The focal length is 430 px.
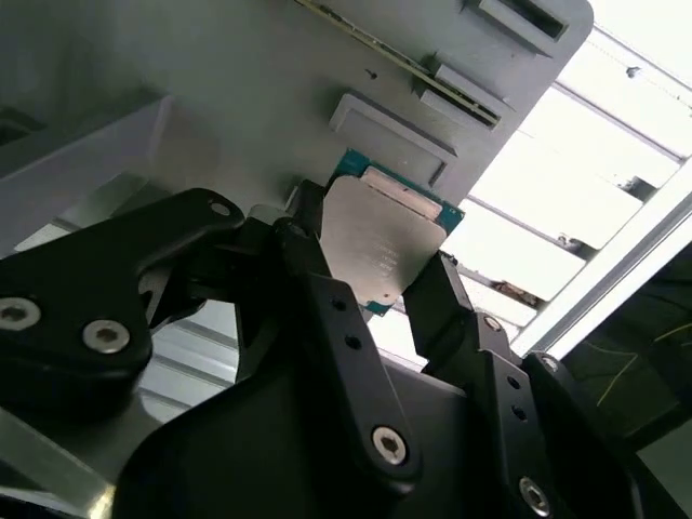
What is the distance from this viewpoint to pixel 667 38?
175 mm

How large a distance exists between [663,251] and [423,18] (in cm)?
17.3

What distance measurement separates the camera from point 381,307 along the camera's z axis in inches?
6.45

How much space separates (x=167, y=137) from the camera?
0.663 ft

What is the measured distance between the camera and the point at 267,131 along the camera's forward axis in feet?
0.648

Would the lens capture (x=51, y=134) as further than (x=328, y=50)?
No

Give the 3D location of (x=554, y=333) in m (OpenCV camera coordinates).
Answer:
(0.127, 0.047, 0.258)

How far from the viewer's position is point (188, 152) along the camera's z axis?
205 millimetres

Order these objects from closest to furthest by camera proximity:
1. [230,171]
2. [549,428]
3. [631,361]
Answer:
1. [549,428]
2. [230,171]
3. [631,361]

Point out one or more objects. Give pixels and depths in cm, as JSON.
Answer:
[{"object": "cpu", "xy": [384, 233], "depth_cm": 14.6}]

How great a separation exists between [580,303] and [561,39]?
153 mm

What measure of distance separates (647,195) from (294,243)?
196mm

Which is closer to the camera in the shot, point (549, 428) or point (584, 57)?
point (549, 428)

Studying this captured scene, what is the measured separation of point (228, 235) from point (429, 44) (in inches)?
4.92

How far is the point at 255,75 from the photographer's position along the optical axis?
18.5 cm

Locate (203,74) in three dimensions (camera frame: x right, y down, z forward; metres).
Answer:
(-0.061, -0.080, 0.186)

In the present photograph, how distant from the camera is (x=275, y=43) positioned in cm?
17.8

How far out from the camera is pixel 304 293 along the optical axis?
3.44 inches
